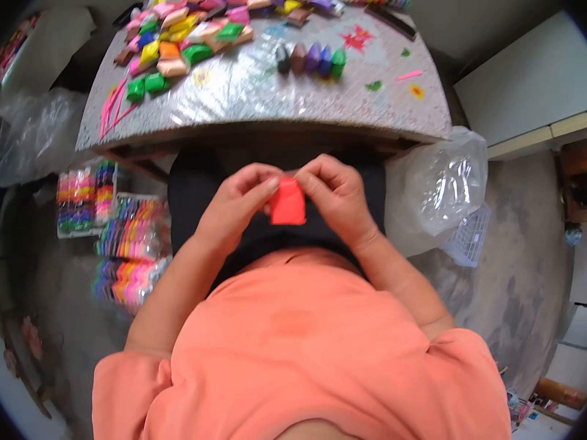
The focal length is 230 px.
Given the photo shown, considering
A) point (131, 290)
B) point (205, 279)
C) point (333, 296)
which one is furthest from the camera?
point (131, 290)

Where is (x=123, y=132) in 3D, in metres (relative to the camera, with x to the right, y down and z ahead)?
(-0.353, -0.185, 0.347)

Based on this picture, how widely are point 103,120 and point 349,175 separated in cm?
52.6

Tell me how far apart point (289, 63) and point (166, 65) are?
25.2 centimetres

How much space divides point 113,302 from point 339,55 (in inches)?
35.18

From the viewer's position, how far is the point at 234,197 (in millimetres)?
266

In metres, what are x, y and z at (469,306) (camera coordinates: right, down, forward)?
(1.295, 0.629, 1.193)

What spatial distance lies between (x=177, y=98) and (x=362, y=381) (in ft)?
1.690

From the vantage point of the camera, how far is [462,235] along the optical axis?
3.966 ft

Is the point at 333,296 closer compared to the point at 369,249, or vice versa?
the point at 333,296

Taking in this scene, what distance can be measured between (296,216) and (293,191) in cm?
3.3

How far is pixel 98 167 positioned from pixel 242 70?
2.951 ft

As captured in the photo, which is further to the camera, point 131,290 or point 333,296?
point 131,290

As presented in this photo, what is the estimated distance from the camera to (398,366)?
145mm

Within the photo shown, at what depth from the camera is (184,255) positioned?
0.249 metres

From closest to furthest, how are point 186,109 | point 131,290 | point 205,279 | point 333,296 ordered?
1. point 333,296
2. point 205,279
3. point 186,109
4. point 131,290

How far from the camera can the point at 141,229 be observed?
0.643m

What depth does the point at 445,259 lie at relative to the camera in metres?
1.184

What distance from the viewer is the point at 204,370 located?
5.82 inches

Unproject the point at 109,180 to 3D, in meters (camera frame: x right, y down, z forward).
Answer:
(-0.809, -0.178, 0.741)

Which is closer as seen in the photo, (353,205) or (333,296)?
(333,296)

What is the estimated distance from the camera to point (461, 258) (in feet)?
3.814

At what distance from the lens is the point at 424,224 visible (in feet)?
2.064
